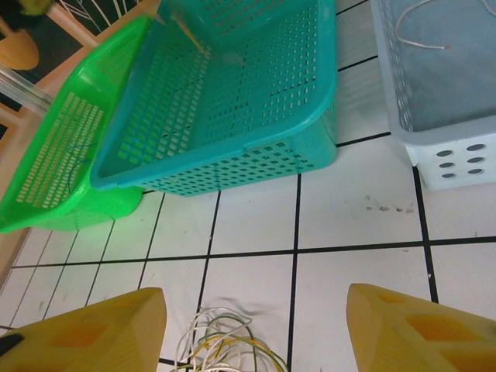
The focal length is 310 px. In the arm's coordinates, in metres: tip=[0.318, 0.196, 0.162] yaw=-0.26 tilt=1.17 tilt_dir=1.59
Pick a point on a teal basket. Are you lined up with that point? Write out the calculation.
Teal basket: at (236, 114)
Spot straight below the gripper: (384, 354)
Offset right in the picture ≈ -0.106 m
Offset up in the picture ≈ 0.282 m
Picture right, in the arm's axes = (cos(yaw), sin(yaw)) = (cos(-0.26), sin(-0.26)) = (0.966, -0.257)
Picture up, in the arm's axes = (-sin(yaw), cos(yaw)) = (0.257, 0.966)
Move = offset right × picture right + offset up × picture up = -0.106 × (0.966, -0.257) + 0.282 × (0.257, 0.966) = (-0.030, 0.300) m
New position = tip + move = (0.318, 0.196) + (-0.030, 0.300) = (0.288, 0.496) m
Length of the move = √((-0.030)² + 0.300²) = 0.301 m
Lined up (within 0.02 m)? 0.301 ≥ 0.02, so no
